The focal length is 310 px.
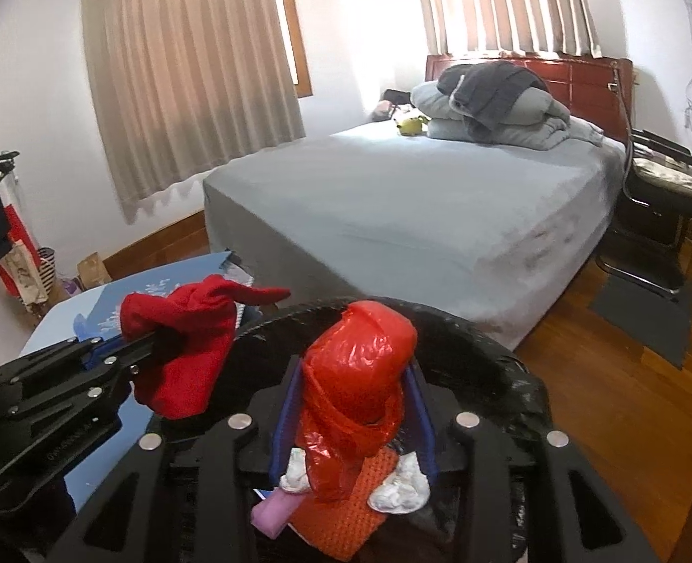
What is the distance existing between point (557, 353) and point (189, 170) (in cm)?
235.8

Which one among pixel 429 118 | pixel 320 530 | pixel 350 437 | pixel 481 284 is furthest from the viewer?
pixel 429 118

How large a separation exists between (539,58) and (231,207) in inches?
86.66

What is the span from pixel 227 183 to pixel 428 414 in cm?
146.9

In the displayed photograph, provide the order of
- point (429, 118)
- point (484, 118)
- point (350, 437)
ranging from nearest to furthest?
point (350, 437) < point (484, 118) < point (429, 118)

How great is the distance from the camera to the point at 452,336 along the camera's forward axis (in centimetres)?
27.2

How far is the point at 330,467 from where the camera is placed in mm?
96

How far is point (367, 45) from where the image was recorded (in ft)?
7.683

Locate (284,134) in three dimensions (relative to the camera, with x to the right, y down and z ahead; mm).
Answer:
(-488, -1161, 2209)

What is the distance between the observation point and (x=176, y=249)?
2088mm

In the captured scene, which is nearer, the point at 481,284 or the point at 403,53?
the point at 481,284

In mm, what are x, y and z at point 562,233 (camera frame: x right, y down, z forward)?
(594, -134, 690)

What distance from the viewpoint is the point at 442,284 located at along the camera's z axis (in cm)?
46.1

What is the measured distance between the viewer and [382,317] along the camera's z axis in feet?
0.374

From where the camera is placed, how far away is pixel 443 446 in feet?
0.228

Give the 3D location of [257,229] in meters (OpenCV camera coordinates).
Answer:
(-0.278, -0.165, 0.935)

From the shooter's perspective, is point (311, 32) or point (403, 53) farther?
point (403, 53)

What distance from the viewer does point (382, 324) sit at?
0.363 ft

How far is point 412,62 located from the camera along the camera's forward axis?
236.4 cm

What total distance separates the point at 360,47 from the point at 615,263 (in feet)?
8.990

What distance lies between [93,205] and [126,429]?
7.246 feet

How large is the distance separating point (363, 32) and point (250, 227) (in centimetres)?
257.3

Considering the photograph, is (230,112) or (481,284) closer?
(481,284)
